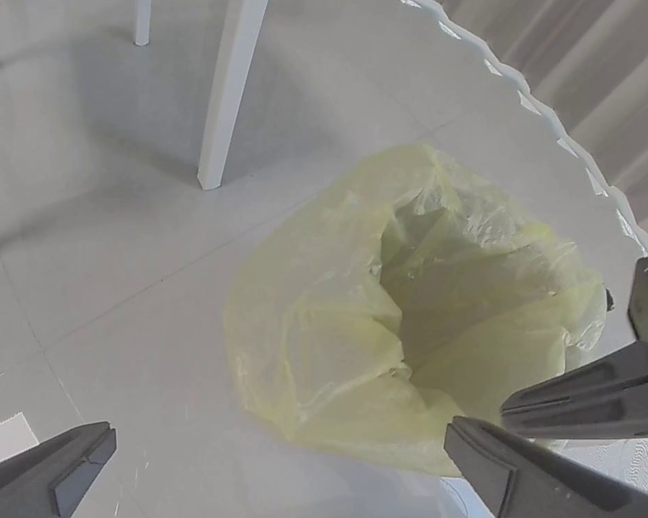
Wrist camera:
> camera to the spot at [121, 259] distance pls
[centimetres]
It's roughly 38.3 centimetres from the lens.
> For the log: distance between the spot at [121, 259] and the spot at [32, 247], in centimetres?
Approximately 11.4 centimetres.
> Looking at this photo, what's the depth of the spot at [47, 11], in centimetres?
Depth: 50.9 centimetres.
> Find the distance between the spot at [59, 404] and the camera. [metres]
0.290 metres or so.
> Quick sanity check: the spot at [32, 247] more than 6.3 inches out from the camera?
yep
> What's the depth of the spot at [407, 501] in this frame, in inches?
The depth is 15.6 inches.
